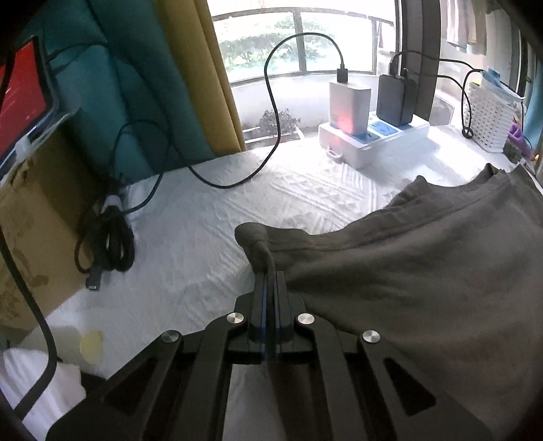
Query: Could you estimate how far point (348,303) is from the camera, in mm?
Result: 110 millimeters.
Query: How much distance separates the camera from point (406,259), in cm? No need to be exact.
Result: 12 centimeters.
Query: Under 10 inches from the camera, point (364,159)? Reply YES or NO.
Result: YES.
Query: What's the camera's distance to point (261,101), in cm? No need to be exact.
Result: 141 centimeters.
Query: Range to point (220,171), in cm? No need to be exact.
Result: 22 centimeters.
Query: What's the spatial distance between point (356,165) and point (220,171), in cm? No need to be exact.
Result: 15 centimeters.
